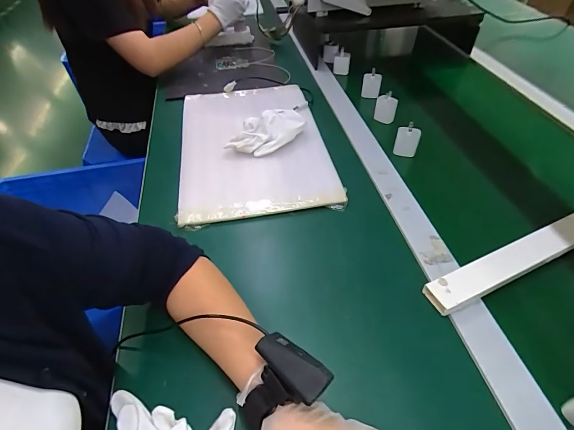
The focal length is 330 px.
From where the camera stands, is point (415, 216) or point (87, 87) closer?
point (415, 216)

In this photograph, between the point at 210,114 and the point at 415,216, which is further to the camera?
the point at 210,114

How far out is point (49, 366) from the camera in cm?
25.5

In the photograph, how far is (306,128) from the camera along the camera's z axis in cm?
67.3

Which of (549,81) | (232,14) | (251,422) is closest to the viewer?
(251,422)

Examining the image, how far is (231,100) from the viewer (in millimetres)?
767

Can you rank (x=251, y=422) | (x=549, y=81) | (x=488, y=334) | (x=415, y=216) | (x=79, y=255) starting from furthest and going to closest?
(x=549, y=81) → (x=415, y=216) → (x=488, y=334) → (x=251, y=422) → (x=79, y=255)

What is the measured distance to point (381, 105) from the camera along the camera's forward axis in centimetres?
71.8

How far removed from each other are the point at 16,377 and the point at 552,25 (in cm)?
150.8

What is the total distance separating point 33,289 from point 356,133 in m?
0.60

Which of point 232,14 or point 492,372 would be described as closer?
point 492,372

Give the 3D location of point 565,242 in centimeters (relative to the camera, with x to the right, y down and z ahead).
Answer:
(38.7, 3.8, 46.1)

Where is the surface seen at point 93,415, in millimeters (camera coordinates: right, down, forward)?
(-180, 186, 307)

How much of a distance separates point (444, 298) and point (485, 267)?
0.248 ft

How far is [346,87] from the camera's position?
34.52 inches

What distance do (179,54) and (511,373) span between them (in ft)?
3.14

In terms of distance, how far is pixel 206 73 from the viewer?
864 mm

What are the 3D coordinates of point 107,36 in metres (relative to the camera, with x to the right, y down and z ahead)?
(-0.404, -0.402, 0.745)

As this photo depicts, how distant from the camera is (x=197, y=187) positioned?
28.05 inches

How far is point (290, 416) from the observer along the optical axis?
289 mm

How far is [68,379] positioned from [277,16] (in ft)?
3.98

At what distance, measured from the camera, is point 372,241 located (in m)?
0.51

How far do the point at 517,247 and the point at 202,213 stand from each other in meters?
0.45
